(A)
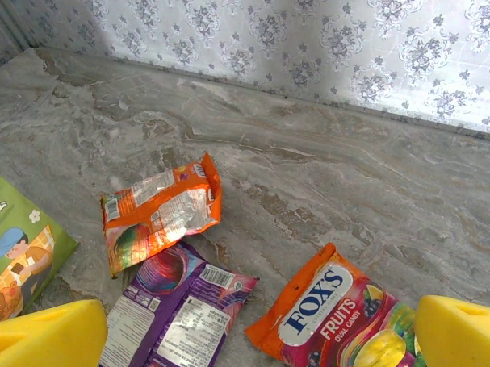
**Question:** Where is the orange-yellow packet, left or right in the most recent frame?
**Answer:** right

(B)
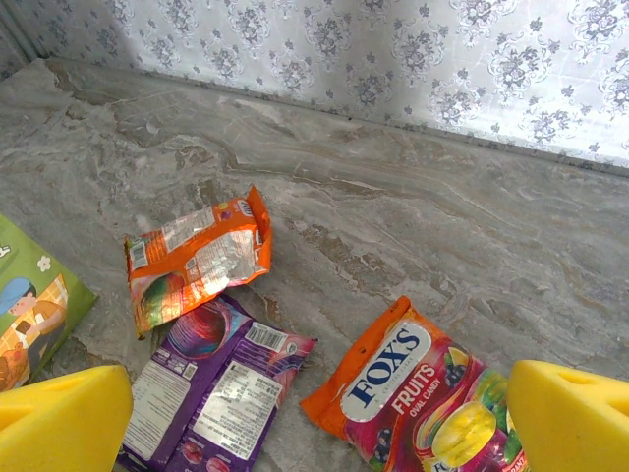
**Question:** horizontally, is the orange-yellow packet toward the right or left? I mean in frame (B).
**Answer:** right

